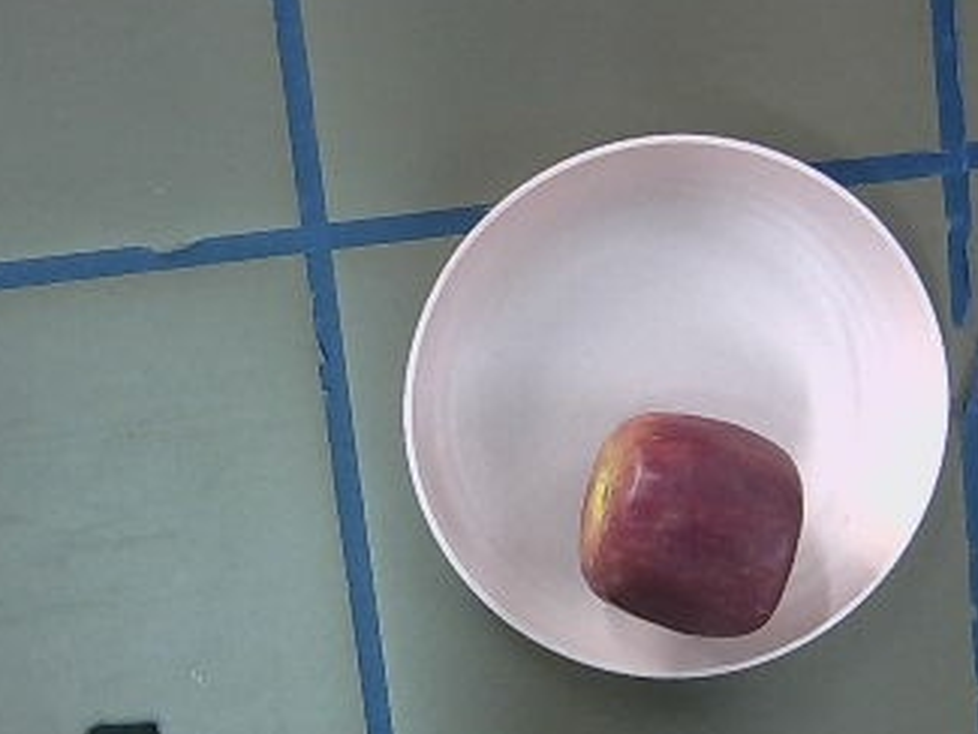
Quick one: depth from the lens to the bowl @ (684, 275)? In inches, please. 20.3
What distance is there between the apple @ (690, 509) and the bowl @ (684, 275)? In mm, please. 102
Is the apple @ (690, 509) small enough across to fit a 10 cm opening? Yes.
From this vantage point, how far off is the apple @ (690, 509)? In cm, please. 45.6
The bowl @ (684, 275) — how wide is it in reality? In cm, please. 19.3
